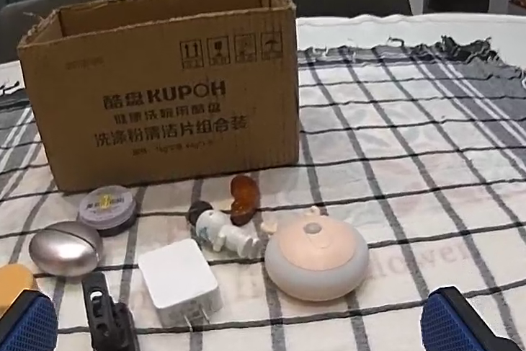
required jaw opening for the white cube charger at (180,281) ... 4.4 cm
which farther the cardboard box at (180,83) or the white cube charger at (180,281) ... the cardboard box
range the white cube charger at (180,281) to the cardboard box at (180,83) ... 15.9 cm
